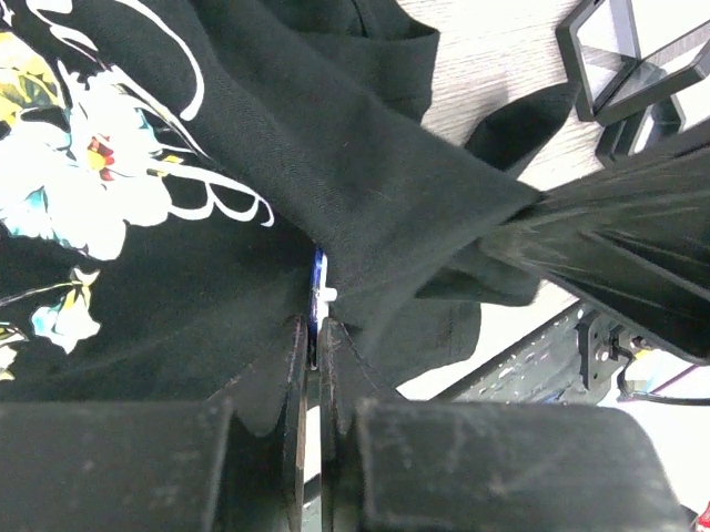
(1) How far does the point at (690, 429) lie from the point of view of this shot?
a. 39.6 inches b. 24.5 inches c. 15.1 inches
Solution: b
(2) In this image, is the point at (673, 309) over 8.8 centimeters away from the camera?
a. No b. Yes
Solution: b
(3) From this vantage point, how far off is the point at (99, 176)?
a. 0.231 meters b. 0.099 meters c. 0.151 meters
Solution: c
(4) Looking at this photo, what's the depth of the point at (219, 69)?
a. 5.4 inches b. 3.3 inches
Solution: a
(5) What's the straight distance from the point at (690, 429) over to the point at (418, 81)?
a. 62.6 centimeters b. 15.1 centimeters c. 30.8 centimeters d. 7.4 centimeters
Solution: a
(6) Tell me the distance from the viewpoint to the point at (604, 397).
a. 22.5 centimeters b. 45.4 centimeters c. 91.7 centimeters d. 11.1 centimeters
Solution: b
